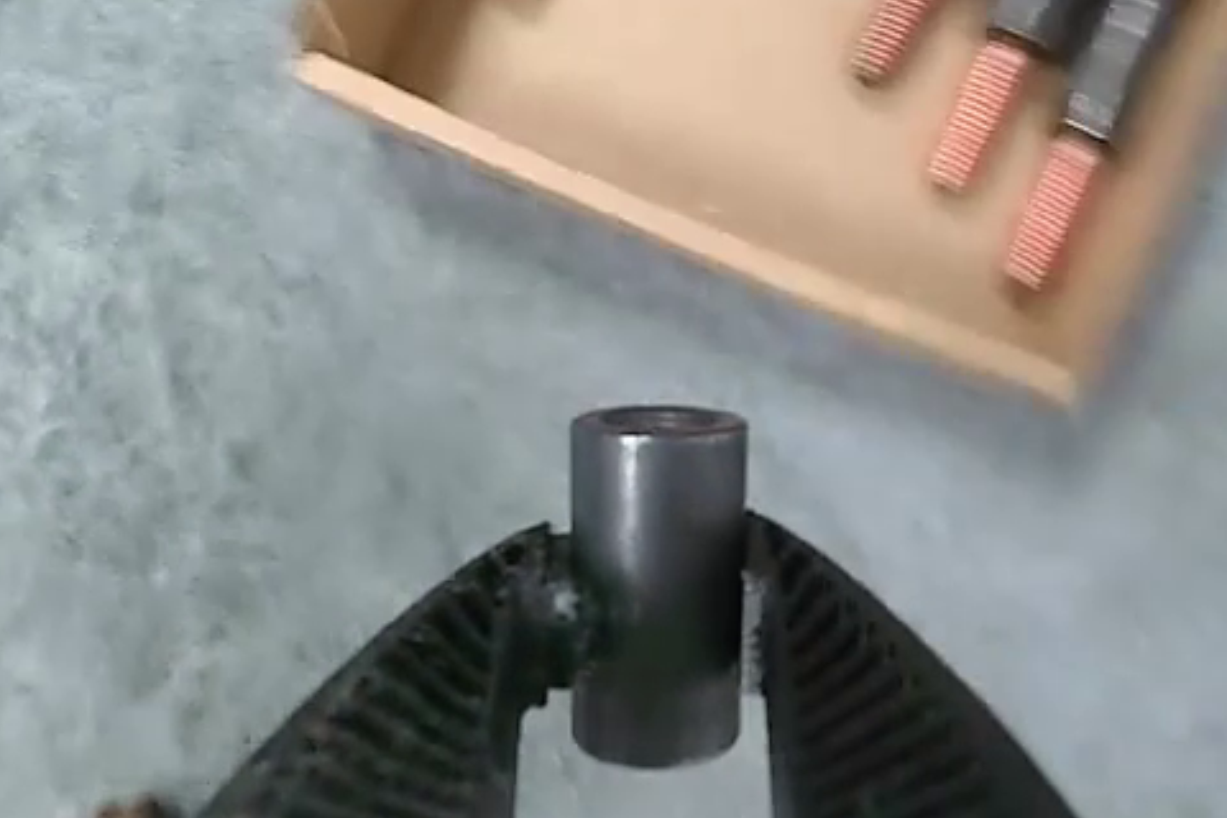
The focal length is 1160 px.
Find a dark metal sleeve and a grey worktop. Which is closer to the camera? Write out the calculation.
Dark metal sleeve: at (658, 573), depth ≈ 12.3 cm
Grey worktop: at (157, 392), depth ≈ 24.5 cm
Comparison: 12.3 < 24.5
Answer: dark metal sleeve
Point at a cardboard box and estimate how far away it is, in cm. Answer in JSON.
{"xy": [694, 226], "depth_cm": 21.2}
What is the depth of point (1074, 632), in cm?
25.4
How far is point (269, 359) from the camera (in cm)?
24.5
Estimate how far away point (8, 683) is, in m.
0.25
